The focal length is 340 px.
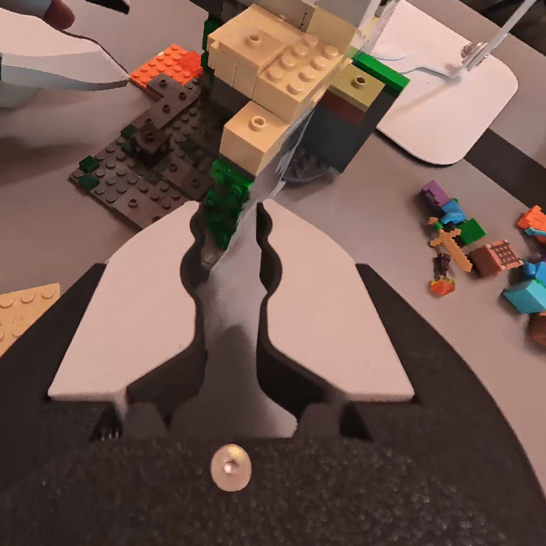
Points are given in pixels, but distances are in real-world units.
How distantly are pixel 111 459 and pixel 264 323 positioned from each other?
0.127 feet

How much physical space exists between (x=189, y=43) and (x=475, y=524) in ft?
0.934

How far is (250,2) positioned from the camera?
0.127 meters

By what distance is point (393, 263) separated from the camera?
0.682ft

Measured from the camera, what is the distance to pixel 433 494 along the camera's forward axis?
0.179 ft

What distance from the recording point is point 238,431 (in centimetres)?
15.7

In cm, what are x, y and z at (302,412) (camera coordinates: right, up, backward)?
(0.5, -2.8, -7.8)

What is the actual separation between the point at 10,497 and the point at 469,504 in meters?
0.062

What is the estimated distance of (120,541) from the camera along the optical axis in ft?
0.150

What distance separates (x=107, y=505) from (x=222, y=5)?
0.606 ft

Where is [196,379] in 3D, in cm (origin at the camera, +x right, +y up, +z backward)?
(-1.7, -2.2, -7.7)

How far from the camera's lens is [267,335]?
77 millimetres

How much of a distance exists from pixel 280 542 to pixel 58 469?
0.032 meters

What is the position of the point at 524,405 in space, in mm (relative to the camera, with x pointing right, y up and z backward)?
(121, -62, -198)

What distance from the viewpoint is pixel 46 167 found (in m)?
0.170

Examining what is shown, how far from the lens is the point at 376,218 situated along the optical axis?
0.710ft

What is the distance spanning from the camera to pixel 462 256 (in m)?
0.210
